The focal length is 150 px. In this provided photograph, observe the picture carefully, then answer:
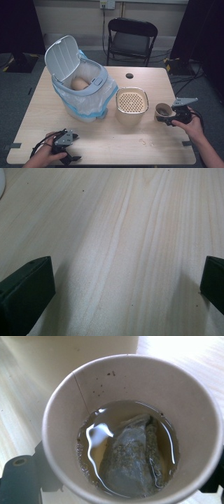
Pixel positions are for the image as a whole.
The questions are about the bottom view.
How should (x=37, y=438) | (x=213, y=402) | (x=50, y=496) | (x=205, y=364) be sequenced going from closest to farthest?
(x=213, y=402), (x=50, y=496), (x=37, y=438), (x=205, y=364)

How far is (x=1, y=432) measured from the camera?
0.207m

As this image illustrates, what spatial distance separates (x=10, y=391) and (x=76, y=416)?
8.45 inches

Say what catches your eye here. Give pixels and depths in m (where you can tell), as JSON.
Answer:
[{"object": "soaked tea bag", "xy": [132, 462], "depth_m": 0.084}, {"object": "paper cup", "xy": [132, 430]}]

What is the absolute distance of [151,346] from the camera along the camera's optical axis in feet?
0.933

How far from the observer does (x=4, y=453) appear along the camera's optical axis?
0.190m

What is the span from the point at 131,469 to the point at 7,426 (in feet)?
0.669

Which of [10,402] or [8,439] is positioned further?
[10,402]

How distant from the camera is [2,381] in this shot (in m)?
0.263

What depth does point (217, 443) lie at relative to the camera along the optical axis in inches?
2.58

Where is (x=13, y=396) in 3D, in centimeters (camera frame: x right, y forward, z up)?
(-15.9, 24.1, 3.8)

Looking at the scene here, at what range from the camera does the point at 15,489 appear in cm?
5.0

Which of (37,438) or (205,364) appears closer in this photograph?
(37,438)

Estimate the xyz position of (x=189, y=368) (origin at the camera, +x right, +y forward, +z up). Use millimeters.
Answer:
(126, 246, 83)

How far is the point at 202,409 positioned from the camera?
7.9cm

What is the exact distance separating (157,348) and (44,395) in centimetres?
21.5

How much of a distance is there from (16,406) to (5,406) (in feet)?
0.057

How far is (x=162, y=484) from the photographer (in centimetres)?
8.1
